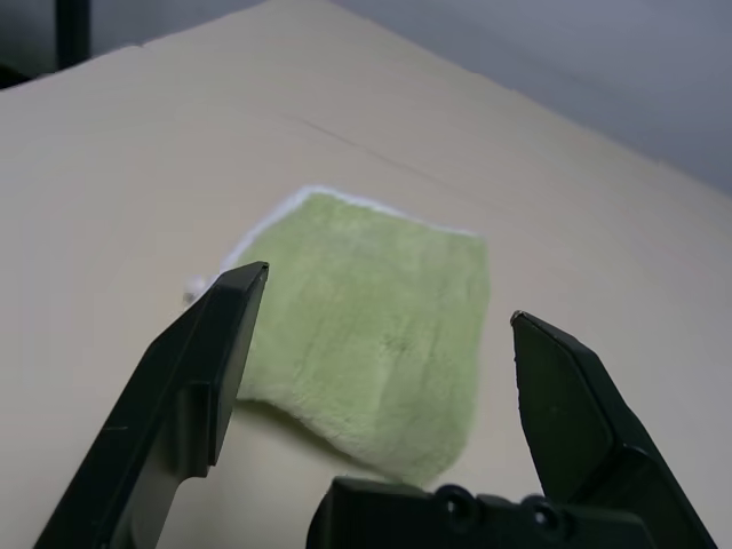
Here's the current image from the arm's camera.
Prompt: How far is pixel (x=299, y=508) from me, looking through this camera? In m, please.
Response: Around 0.182 m.

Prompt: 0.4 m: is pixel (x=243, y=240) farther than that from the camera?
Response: No.

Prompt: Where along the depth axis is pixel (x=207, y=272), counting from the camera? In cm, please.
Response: Close to 24.4 cm.

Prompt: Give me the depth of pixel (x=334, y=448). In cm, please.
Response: 20.4 cm, roughly.

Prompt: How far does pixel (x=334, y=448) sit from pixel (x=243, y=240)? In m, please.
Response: roughly 0.131 m

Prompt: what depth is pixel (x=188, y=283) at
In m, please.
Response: It's roughly 0.235 m from the lens.

